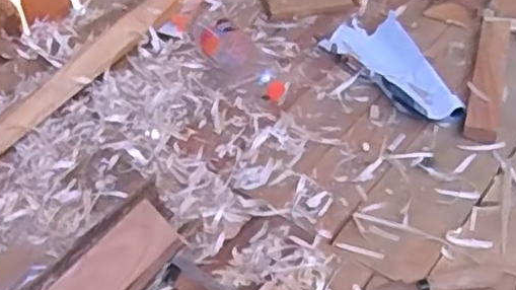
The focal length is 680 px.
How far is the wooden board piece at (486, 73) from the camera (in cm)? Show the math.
Edges: (494, 18), (479, 143)
Physical size ≈ 19.6 cm
Apparent size = √((494 − 479)² + (143 − 18)²) = 126 px
Distance = focal length × physical size ÷ apparent size = 680 × 19.6 ÷ 126 = 105.8 cm
